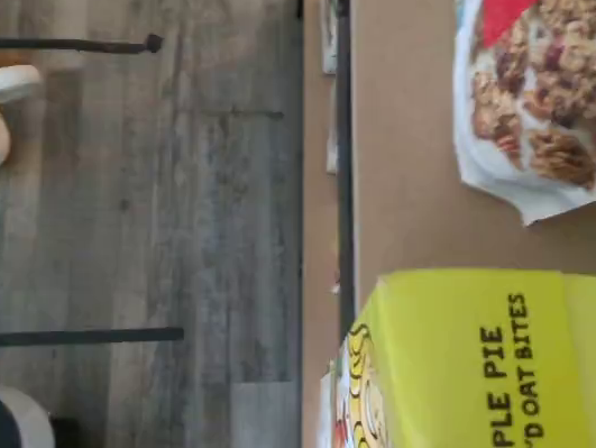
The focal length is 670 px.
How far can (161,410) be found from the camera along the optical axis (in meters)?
0.973

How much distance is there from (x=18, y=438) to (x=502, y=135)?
1.844 ft

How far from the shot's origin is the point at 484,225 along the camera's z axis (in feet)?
0.973

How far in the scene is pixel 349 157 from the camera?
1.050ft

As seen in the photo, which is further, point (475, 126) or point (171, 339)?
point (171, 339)

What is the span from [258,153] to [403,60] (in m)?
0.781

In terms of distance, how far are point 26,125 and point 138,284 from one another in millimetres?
314

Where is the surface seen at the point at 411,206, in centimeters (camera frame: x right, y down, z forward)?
(5.0, -0.8, 29.8)

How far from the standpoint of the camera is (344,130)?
34.6 centimetres

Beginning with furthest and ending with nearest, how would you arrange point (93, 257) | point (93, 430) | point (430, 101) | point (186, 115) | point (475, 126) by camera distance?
point (186, 115), point (93, 257), point (93, 430), point (430, 101), point (475, 126)

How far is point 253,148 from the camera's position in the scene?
1089mm

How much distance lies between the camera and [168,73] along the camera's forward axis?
3.671 feet

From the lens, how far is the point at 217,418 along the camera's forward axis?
0.973 metres

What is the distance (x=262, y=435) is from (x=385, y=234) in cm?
74.4

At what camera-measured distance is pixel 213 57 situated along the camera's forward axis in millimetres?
1130

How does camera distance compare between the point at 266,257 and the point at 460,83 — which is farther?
the point at 266,257

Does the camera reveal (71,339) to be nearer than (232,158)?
Yes

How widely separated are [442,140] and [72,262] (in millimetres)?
833

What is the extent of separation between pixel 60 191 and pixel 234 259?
0.943ft

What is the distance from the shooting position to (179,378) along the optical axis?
0.986 meters

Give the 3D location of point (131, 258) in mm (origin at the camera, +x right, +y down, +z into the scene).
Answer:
(-251, 53, 1033)

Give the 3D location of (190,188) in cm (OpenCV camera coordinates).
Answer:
(-16.9, -5.6, 106.7)

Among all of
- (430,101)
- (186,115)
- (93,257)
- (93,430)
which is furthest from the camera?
(186,115)
